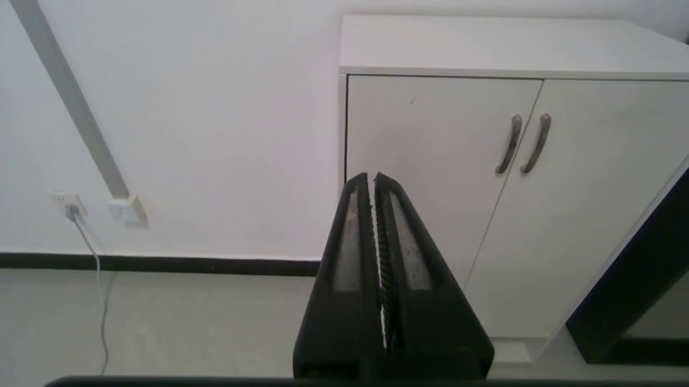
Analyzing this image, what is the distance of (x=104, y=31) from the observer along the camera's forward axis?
23.97 inches

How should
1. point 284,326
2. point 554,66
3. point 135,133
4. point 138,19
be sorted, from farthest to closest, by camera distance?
point 284,326 > point 135,133 > point 138,19 > point 554,66

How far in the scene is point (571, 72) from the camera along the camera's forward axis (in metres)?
0.394

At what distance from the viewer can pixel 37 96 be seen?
0.684 m

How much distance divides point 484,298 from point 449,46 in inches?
18.37

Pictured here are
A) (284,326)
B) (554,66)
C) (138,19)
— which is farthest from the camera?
(284,326)

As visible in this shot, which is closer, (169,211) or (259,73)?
(259,73)

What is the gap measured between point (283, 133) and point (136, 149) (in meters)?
0.325

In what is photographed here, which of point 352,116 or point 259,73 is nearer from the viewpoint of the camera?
point 352,116

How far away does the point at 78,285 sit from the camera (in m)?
0.982

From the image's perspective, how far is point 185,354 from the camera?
85.7 cm

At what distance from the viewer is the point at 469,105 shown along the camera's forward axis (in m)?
0.418

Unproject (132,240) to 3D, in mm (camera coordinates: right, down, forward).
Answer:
(-558, 112, 936)

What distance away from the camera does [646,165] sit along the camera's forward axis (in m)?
0.472

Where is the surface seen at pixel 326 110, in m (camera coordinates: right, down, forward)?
(-0.032, -0.173, 0.695)

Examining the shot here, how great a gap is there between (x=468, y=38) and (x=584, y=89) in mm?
160

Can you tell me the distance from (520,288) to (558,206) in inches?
7.92

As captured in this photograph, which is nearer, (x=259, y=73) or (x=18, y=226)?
(x=259, y=73)

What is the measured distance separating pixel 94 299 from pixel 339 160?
89.5cm

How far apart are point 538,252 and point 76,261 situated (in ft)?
3.781

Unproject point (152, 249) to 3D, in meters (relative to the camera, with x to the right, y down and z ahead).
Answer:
(-0.518, 0.141, 0.959)

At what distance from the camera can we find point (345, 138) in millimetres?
441

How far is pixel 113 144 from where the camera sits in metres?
0.750
